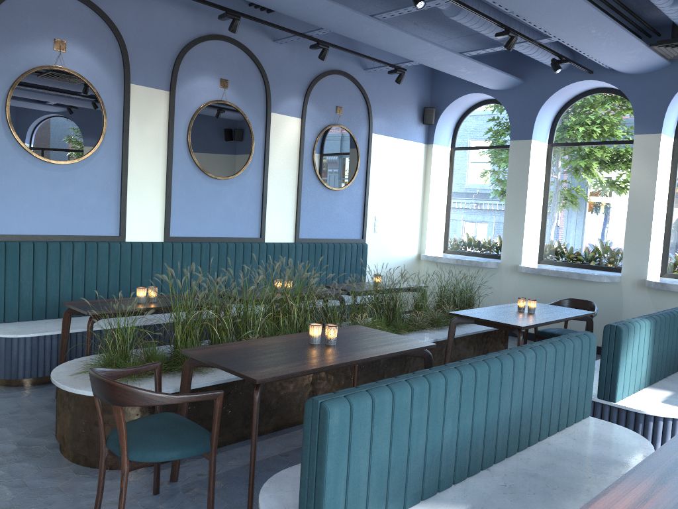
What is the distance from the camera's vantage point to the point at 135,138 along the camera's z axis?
5761 millimetres

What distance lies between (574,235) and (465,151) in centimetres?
218

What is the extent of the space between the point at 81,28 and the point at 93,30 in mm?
102

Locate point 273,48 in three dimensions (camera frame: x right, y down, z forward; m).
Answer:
(-0.77, -2.39, 6.83)

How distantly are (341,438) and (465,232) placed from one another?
757 cm

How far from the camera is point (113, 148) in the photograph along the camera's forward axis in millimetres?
5617

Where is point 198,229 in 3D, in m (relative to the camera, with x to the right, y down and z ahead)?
(-1.52, -0.27, 6.36)

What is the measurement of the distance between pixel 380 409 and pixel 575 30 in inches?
188

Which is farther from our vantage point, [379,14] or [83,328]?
[379,14]

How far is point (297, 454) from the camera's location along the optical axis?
12.4 feet

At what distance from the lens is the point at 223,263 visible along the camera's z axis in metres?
6.53

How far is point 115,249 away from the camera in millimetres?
5644

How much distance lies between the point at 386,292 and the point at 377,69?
3641mm

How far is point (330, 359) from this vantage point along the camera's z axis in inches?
127

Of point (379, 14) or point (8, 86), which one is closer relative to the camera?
point (8, 86)

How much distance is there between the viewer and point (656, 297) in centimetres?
680

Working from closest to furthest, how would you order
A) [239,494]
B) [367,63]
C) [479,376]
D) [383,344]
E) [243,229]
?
[479,376], [239,494], [383,344], [243,229], [367,63]

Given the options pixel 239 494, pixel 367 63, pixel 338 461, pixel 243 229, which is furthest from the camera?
pixel 367 63

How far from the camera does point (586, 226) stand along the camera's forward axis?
7.85 m

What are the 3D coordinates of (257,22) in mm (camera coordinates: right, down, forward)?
(-839, -2382, 6027)

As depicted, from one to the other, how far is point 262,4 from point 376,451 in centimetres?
447

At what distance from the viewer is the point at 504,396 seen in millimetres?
2695

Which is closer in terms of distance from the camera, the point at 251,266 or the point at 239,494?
the point at 239,494
